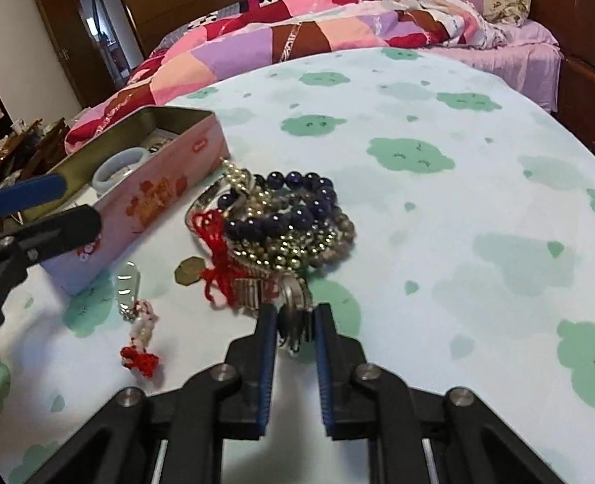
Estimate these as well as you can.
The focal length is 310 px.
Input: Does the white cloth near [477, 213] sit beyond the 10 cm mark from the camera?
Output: Yep.
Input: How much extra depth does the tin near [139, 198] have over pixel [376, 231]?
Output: 3.4 cm.
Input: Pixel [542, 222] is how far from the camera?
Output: 15.1 cm.
